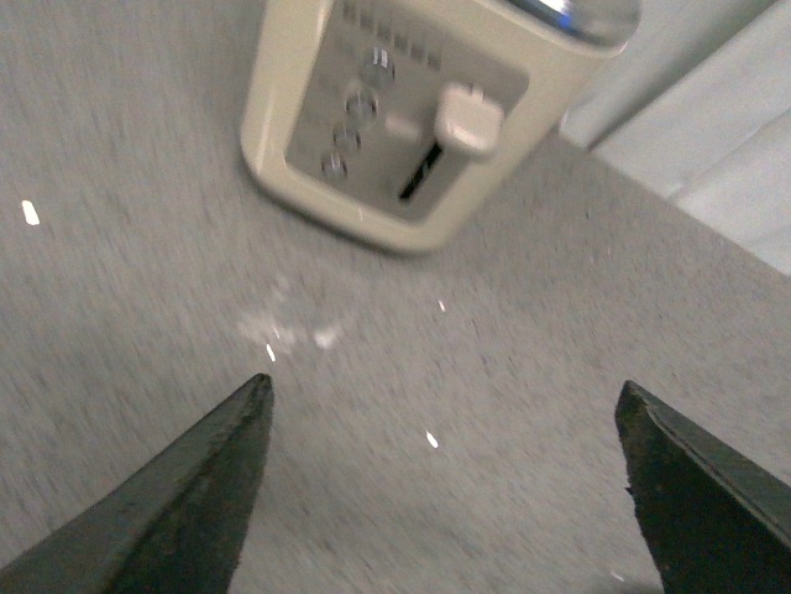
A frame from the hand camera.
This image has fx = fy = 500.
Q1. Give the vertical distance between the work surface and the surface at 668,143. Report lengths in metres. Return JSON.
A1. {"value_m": 0.075}

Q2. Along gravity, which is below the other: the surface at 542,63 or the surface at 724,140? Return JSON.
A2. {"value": "surface at 724,140"}

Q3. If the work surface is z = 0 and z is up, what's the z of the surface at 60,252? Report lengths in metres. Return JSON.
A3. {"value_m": 0.000}

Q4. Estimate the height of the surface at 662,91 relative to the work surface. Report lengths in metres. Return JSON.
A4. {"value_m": 0.110}

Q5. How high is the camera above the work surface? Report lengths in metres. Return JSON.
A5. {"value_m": 0.251}

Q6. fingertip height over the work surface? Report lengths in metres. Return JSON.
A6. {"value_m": 0.167}

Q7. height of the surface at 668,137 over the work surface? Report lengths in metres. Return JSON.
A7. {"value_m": 0.079}

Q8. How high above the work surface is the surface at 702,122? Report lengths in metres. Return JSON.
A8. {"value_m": 0.106}

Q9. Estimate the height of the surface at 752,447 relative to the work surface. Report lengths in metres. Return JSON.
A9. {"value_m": 0.000}

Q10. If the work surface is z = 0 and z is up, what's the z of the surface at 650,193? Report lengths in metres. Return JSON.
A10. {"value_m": 0.021}

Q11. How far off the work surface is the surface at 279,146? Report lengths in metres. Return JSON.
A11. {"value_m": 0.083}

